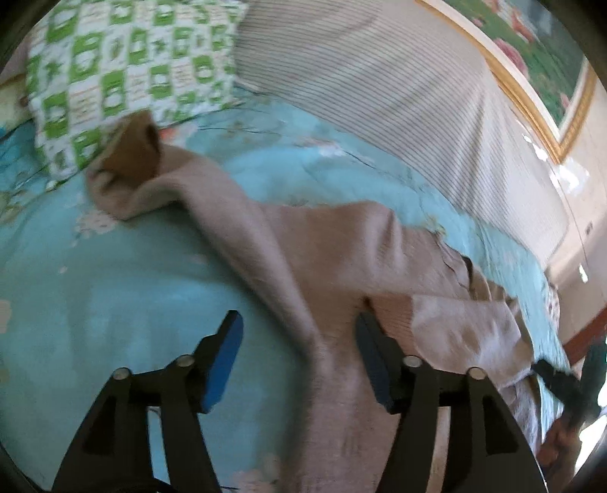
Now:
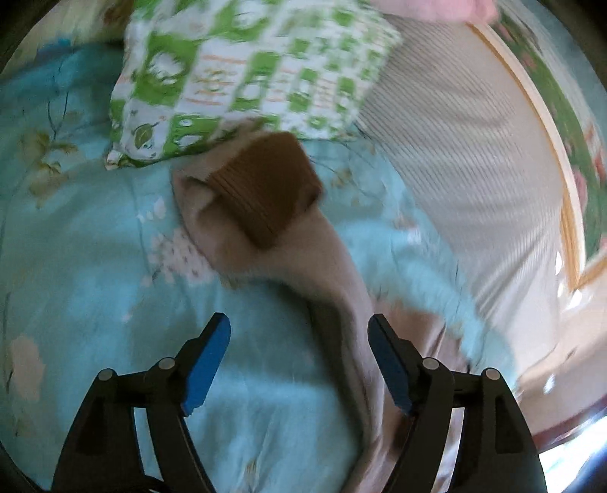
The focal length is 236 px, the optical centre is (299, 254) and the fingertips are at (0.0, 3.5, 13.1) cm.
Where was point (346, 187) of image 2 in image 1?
[236, 134]
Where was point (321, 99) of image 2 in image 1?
[181, 81]
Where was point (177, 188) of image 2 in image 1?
[88, 181]
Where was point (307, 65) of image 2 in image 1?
[153, 64]
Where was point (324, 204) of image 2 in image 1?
[213, 153]
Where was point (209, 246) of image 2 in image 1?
[110, 206]
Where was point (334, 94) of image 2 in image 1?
[191, 72]
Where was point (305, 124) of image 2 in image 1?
[176, 104]
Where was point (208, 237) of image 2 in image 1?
[108, 201]
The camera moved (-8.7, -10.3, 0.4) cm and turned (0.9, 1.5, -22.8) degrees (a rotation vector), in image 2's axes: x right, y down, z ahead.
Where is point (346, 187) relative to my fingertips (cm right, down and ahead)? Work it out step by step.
Match in image 1: (236, 134)
Lens distortion: too large to triangulate
Depth by eye ~ 29.9 cm
Right of the camera ~ 6.2 cm
Down from the camera ~ -9.0 cm
From the fingertips = (right, down, depth) - fingertips = (6.2, -9.0, 29.9) - (0.0, 3.5, 13.1) = (6.2, -12.5, 16.8) cm
Is that point where the fingertips would close? no
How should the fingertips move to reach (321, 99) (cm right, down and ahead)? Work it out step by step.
Match in image 1: (181, 81)
Lens distortion: too large to triangulate
Depth by eye ~ 22.0 cm
Right of the camera ~ 2.4 cm
Down from the camera ~ -17.2 cm
From the fingertips = (right, down, depth) - fingertips = (2.4, -17.2, 22.0) - (0.0, 3.5, 13.1) = (2.4, -20.7, 8.9) cm
Is that point where the fingertips would close? no
